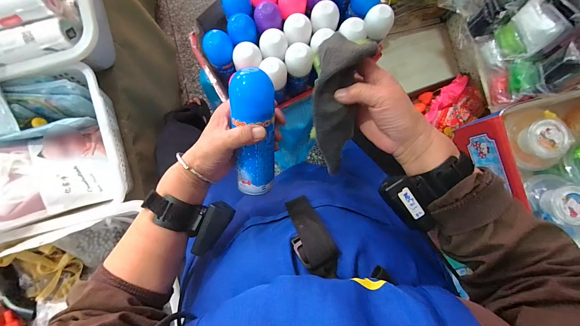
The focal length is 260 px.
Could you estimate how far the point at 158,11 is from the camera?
3.605ft

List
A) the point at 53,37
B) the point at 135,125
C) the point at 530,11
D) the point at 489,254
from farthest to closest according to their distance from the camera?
the point at 135,125, the point at 53,37, the point at 530,11, the point at 489,254

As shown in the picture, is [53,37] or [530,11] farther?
[53,37]

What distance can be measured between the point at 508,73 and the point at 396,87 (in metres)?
0.298

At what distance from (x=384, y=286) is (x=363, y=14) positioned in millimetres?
479

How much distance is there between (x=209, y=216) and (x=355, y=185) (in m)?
0.252

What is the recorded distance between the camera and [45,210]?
44.6 cm

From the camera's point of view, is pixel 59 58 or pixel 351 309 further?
pixel 59 58

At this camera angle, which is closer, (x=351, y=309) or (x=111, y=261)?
(x=351, y=309)

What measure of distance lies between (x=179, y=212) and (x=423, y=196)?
0.283 meters

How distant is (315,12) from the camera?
0.465 m

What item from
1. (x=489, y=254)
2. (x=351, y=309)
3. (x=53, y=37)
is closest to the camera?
(x=351, y=309)

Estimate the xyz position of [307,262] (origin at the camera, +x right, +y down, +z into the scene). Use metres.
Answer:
(0.018, 0.099, 0.256)

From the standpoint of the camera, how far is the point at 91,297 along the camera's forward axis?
10.17 inches

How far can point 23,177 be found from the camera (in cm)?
44.6

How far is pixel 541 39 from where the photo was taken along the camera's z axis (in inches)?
14.40

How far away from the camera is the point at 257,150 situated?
0.307 meters

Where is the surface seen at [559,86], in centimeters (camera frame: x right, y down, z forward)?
(38.8, -11.1, 37.2)

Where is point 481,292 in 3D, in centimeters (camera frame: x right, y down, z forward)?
(19.9, 13.4, 26.7)

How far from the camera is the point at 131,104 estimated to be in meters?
0.610

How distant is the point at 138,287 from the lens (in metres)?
0.279

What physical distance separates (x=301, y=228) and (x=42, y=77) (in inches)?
21.91

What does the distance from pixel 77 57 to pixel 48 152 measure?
0.180 meters
